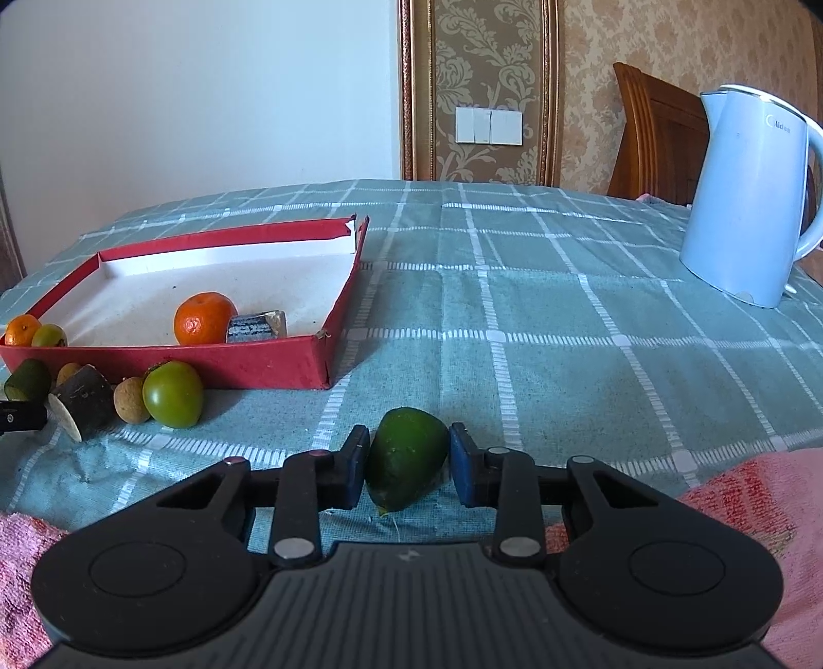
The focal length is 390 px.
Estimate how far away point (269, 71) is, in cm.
69.4
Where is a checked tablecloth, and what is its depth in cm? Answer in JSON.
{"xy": [566, 360], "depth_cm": 21.9}
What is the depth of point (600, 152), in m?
0.922
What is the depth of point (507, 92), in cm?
75.1
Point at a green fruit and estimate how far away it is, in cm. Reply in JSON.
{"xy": [406, 458], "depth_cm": 12.2}
